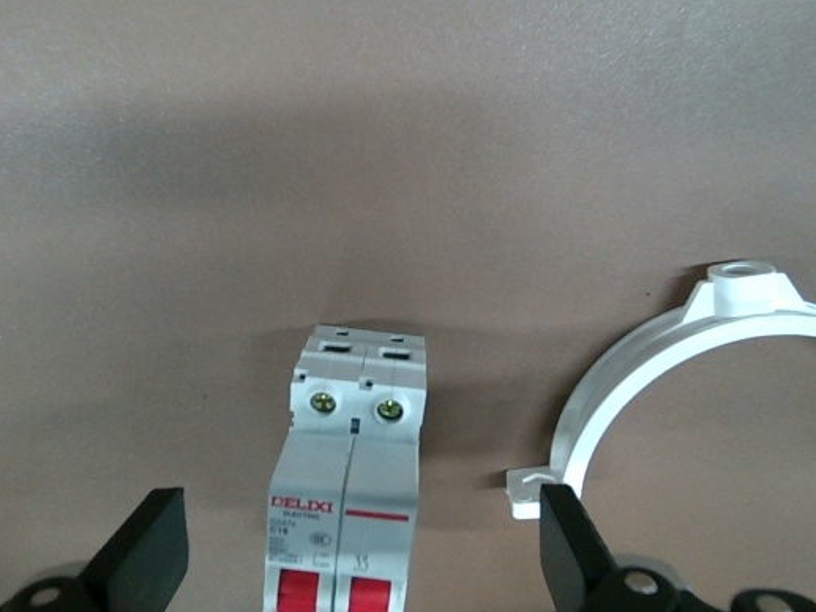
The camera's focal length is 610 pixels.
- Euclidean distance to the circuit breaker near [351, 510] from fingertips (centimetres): 1.7
